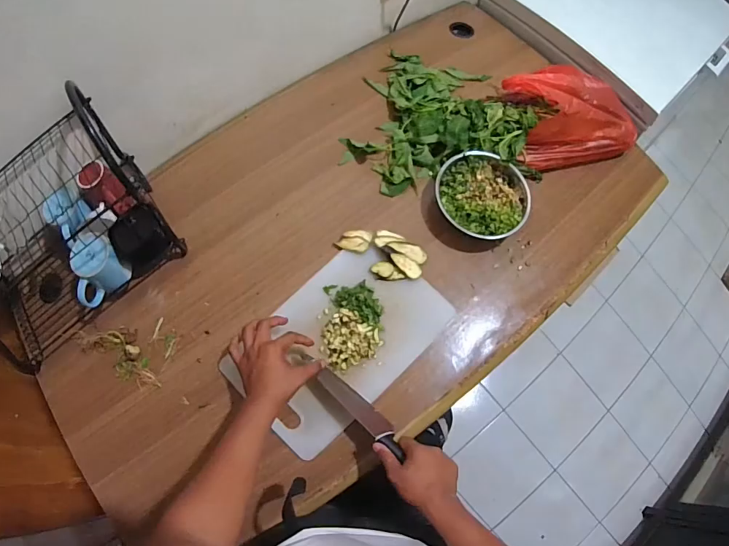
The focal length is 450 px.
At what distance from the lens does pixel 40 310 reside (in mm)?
740

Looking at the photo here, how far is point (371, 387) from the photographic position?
0.728 metres

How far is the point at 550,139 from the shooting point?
0.807m

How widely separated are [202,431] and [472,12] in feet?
3.947

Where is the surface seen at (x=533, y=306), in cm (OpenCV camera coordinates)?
(31.2, 6.4, 78.4)

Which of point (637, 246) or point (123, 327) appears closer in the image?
point (123, 327)

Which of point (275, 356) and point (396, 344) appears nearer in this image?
point (275, 356)

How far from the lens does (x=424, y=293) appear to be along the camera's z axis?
2.590 ft

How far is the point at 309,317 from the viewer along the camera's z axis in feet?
2.525

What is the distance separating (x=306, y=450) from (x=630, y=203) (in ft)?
2.728

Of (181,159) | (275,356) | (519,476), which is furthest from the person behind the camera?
(519,476)

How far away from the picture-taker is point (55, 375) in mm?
713

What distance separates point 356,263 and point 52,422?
2.156 ft

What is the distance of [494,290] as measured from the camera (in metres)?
0.795

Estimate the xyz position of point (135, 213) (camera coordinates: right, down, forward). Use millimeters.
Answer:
(-389, -99, 686)

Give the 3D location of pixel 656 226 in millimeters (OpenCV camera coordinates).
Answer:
(1254, -185, 1615)

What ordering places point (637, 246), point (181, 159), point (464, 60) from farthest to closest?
point (637, 246) → point (464, 60) → point (181, 159)

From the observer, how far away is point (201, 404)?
72.1cm

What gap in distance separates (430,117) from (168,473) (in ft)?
2.708

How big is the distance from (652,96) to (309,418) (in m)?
1.055

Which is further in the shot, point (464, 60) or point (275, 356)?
point (464, 60)

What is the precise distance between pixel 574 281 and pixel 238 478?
0.683 metres

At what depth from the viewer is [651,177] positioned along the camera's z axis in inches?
34.69
